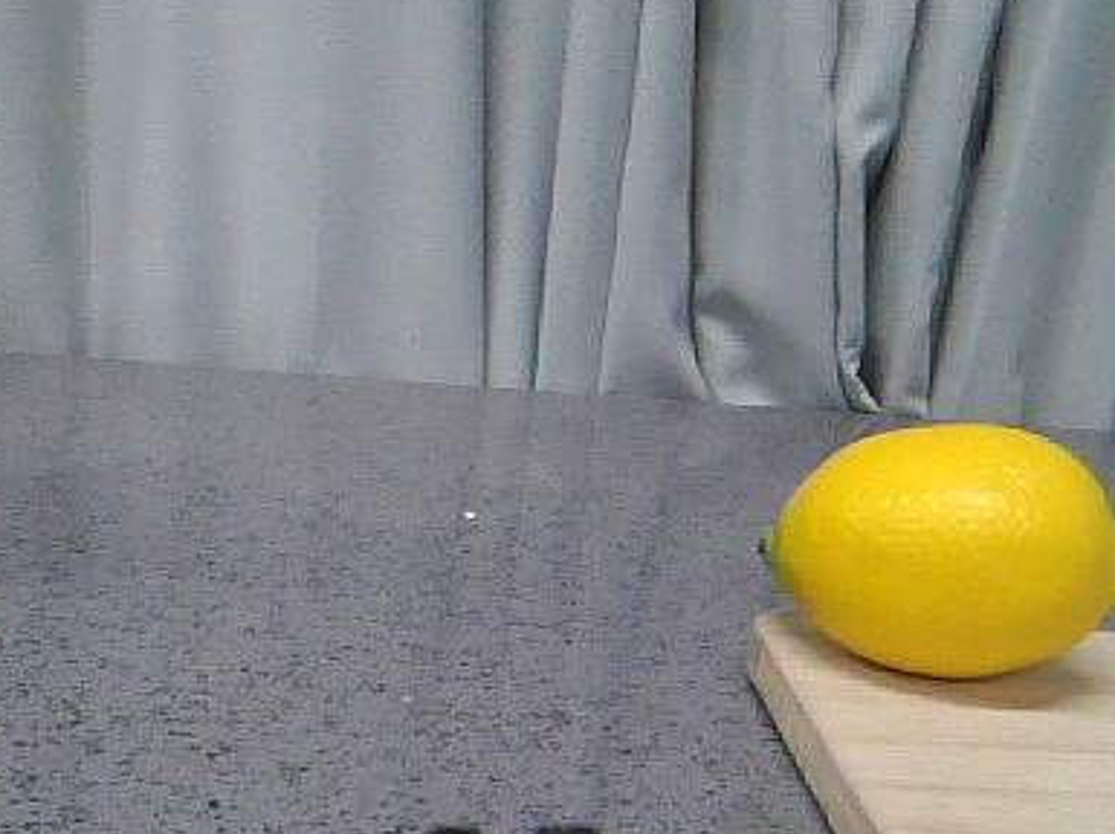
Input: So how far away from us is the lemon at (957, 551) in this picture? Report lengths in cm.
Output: 34.5
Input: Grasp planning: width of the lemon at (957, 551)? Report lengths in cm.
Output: 7.2
